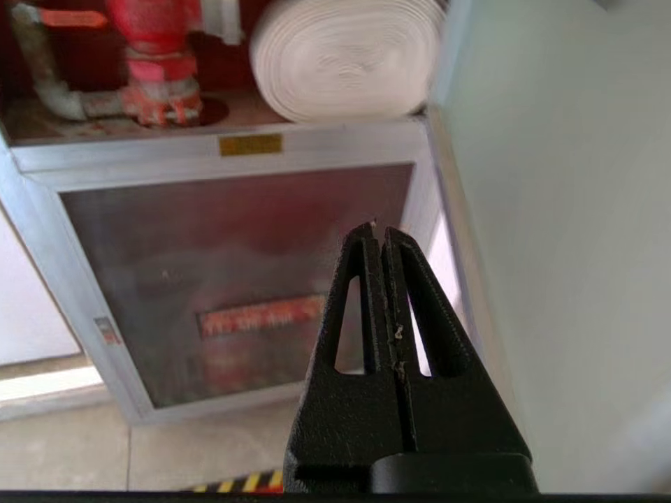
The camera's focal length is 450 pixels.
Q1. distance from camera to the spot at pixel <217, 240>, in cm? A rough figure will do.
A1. I'd estimate 78 centimetres.

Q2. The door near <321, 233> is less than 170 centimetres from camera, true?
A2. yes

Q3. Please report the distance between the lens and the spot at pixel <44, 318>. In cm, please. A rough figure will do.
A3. I'd estimate 113 centimetres.

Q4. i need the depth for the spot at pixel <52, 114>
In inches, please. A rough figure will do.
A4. I'd say 26 inches.

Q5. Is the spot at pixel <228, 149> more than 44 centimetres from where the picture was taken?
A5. yes

